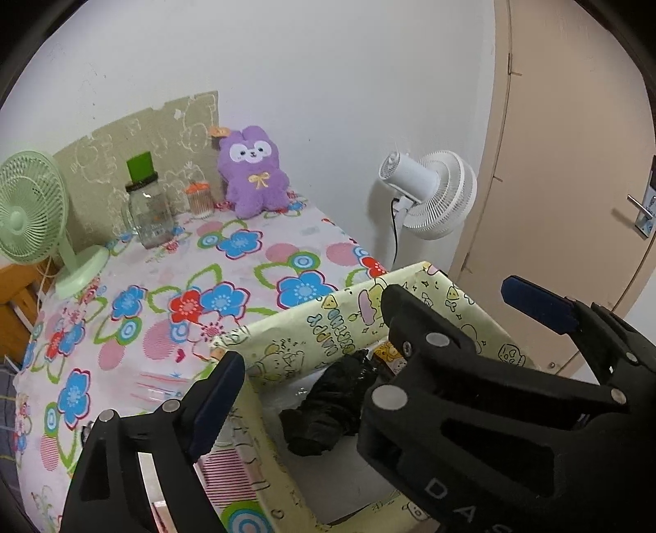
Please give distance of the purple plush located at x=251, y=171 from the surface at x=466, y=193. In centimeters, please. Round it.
52
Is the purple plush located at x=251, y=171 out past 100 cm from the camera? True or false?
False.
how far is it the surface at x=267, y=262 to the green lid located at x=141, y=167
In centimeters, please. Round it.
31
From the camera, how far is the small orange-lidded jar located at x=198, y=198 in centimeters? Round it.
46
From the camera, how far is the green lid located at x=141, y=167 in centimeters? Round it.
32
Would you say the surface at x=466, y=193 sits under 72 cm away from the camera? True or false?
True.
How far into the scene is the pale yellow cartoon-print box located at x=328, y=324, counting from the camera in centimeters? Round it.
19
